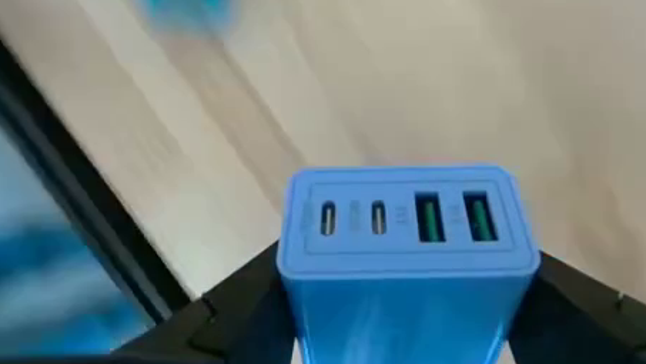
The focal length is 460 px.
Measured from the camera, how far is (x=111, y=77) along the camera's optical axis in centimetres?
22.4

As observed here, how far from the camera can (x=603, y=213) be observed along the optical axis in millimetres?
170

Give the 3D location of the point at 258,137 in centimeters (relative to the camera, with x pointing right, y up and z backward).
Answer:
(-2.8, 2.0, -20.7)

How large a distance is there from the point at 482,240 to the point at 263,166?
142 mm

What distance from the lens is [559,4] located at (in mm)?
159

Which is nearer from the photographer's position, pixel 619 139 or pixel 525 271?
pixel 525 271

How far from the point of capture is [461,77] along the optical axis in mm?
175

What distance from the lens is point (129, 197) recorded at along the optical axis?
0.779ft

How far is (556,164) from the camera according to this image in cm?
17.1

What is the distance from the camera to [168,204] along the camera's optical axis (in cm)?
23.1

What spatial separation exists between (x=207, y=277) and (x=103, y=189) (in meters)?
0.069

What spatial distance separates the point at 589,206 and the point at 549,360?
116 millimetres

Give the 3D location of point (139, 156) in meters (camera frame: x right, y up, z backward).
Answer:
(-0.088, 0.012, -0.229)

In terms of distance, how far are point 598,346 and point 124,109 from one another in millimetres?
218

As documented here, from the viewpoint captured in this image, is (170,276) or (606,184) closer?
(606,184)

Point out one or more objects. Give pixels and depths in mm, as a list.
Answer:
- blue blocky charger [407,261]: 77 mm

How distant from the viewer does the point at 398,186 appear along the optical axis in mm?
89

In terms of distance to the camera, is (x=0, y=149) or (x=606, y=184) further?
(x=0, y=149)
